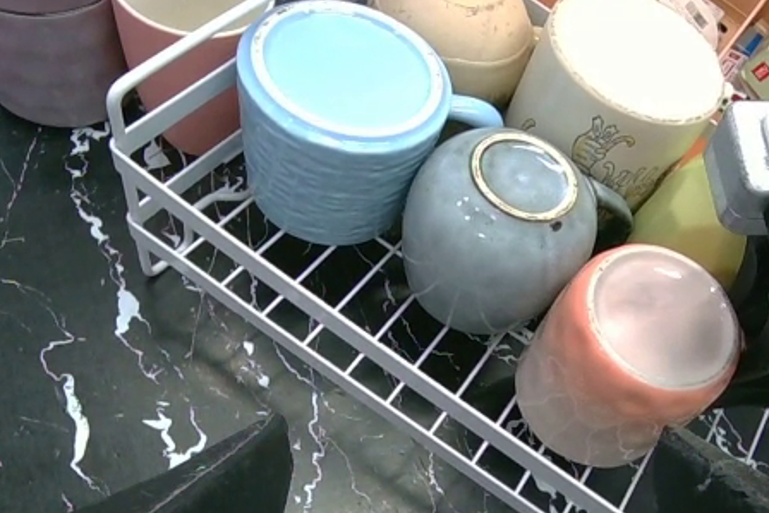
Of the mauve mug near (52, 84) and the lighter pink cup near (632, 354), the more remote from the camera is the mauve mug.
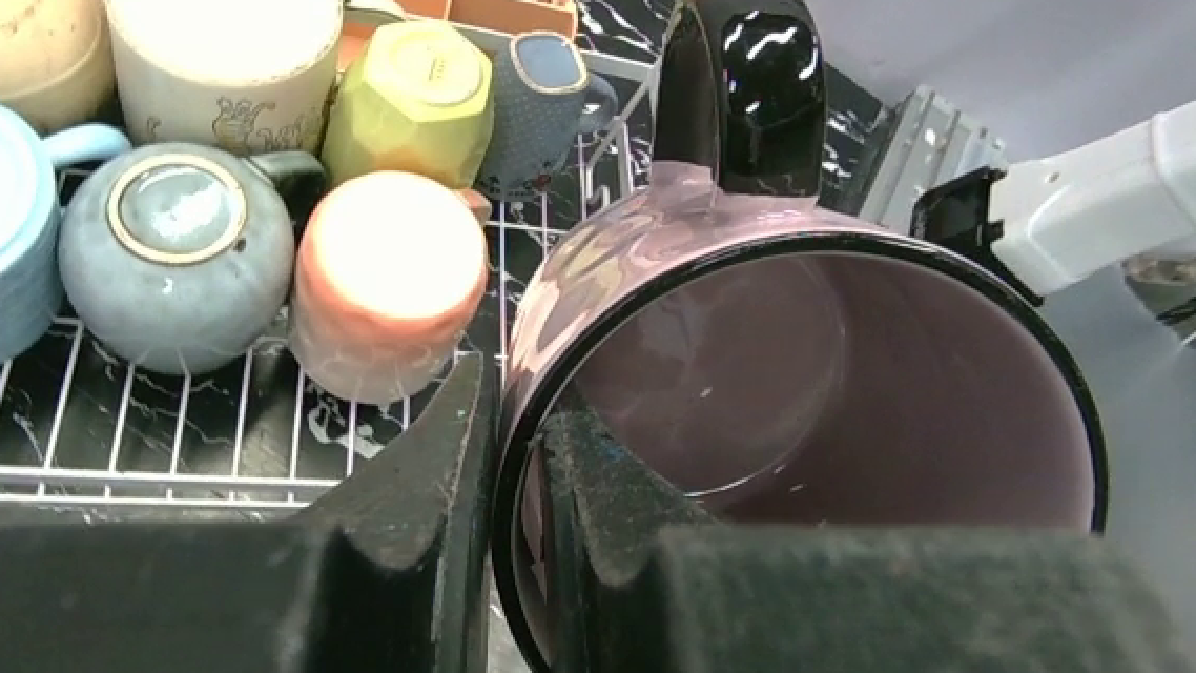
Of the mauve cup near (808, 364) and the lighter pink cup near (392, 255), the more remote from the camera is the lighter pink cup.
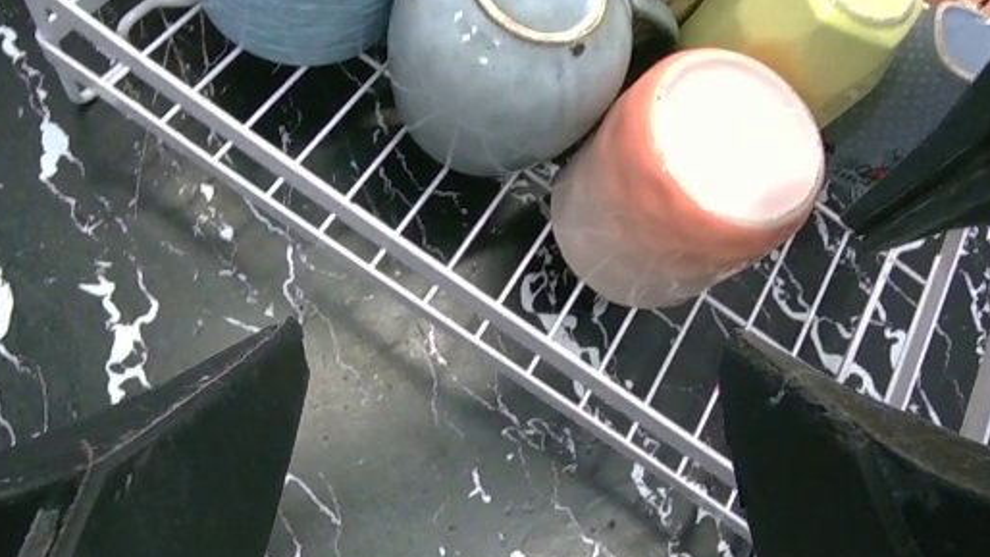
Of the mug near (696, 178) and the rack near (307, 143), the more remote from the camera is the rack.
